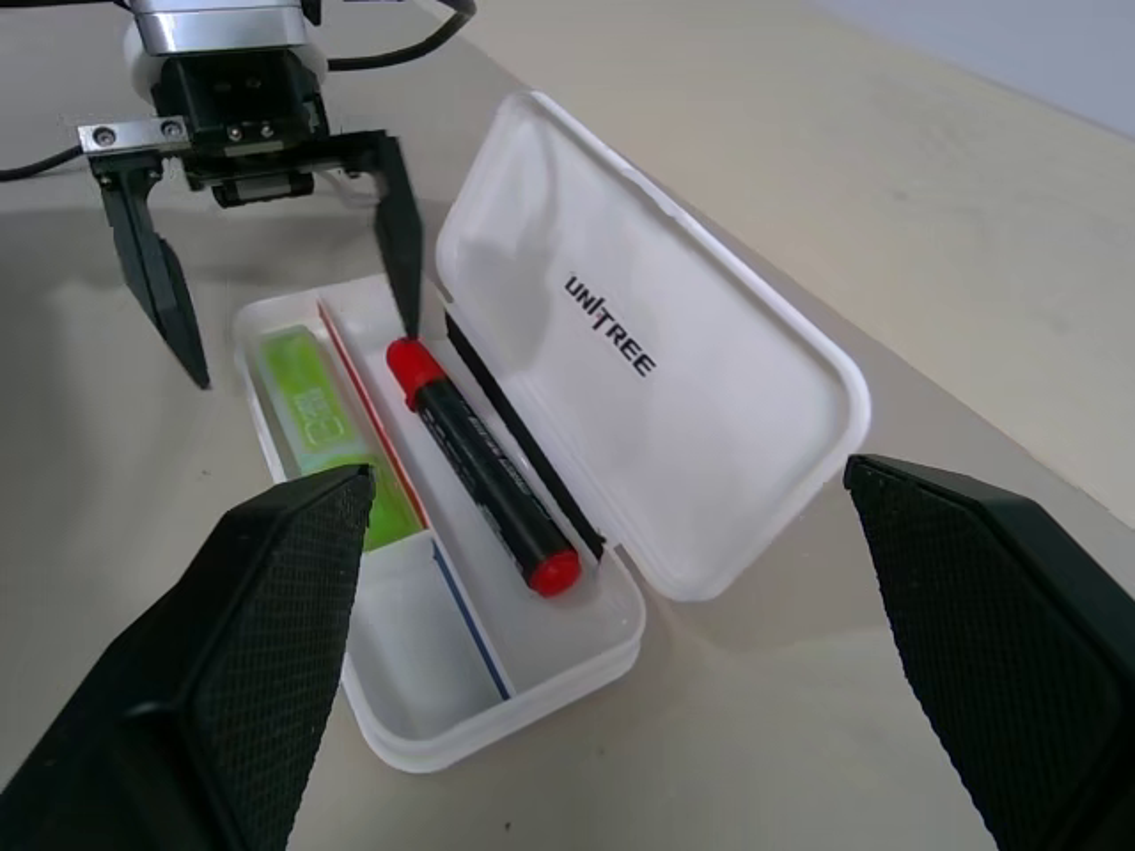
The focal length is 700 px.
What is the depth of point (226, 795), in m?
0.059
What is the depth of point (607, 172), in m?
0.241
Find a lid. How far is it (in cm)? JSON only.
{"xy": [692, 408], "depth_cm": 21.1}
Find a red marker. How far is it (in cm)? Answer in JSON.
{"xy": [545, 559], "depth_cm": 21.5}
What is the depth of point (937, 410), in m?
0.304
